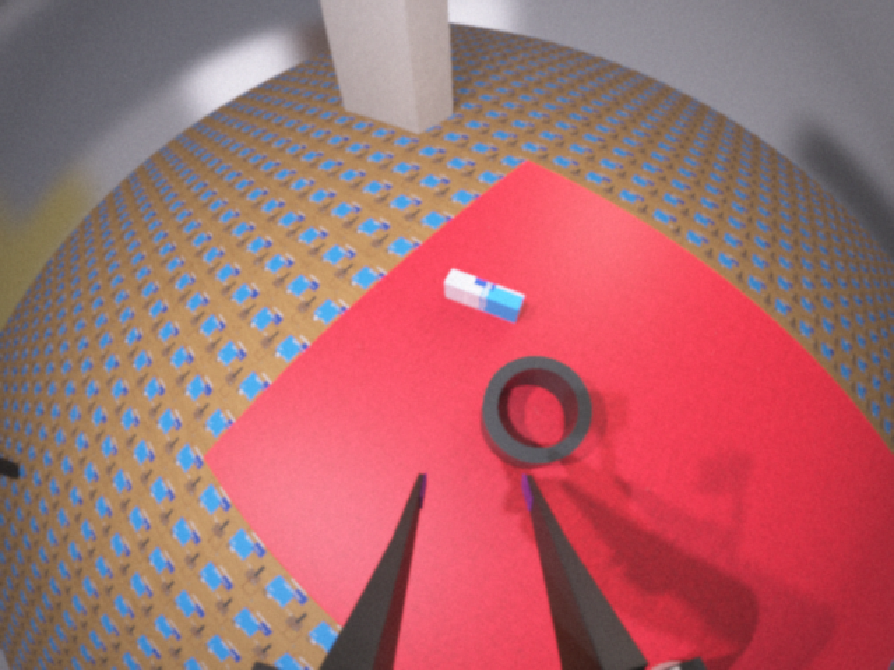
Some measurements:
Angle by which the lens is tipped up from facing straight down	28°
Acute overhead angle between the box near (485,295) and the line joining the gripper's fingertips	23°
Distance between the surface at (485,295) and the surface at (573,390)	0.142m
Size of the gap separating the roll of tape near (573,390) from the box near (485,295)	0.062m
